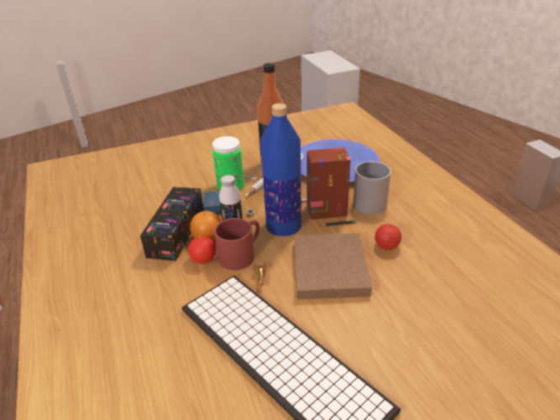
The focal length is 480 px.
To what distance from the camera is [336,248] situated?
1060 mm

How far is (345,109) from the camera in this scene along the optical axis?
1.732 metres

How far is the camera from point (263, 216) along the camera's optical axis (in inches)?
47.86

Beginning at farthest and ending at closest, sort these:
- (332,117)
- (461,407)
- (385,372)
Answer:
(332,117)
(385,372)
(461,407)

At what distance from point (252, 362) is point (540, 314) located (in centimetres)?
56.4

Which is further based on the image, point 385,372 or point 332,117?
point 332,117

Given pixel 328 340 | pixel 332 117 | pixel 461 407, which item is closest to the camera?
pixel 461 407

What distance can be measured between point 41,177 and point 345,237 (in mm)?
905

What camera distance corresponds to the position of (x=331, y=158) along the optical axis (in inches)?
43.83

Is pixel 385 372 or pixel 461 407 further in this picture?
pixel 385 372

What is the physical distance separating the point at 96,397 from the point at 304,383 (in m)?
0.347

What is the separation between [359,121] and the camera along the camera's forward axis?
5.411 feet

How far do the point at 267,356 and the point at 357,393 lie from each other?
0.170 m

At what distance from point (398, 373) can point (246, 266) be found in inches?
15.71

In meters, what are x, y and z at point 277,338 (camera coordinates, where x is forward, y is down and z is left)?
(0.877, 0.234, 0.003)

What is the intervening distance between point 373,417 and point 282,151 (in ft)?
1.778

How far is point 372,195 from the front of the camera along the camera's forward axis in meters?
1.173

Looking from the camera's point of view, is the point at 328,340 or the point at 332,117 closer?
the point at 328,340

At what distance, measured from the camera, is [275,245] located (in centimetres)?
112.0

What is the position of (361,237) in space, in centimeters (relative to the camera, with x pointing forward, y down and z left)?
(113.3, 6.4, -19.3)

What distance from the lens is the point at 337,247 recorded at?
1.065 metres

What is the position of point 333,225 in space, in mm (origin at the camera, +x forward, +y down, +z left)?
(1172, 38, -132)

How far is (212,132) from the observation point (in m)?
1.615
